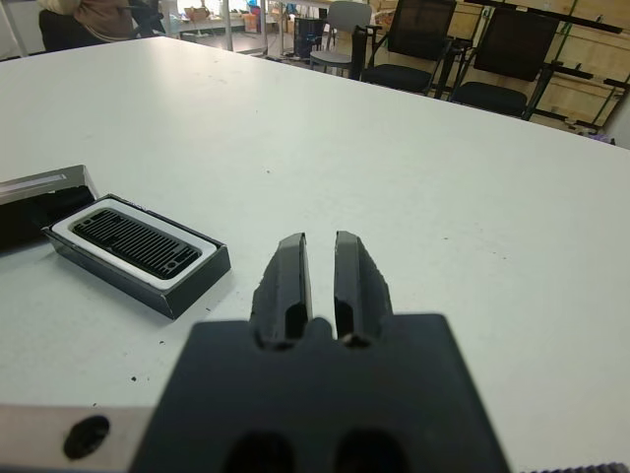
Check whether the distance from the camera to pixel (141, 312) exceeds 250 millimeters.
No

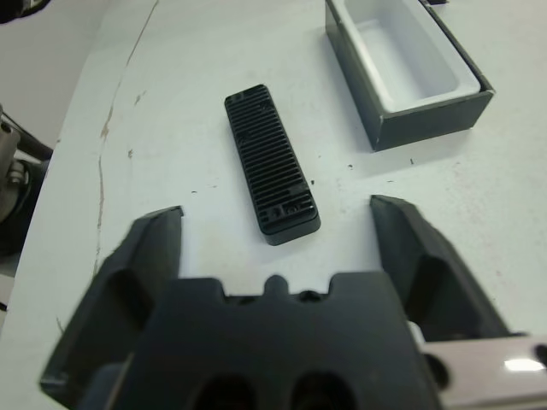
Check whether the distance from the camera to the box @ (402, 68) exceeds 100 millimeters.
Yes

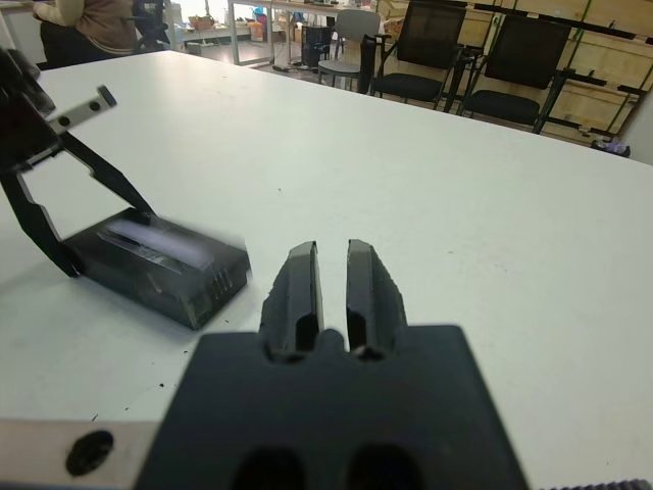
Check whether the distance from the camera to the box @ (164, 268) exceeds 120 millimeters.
Yes

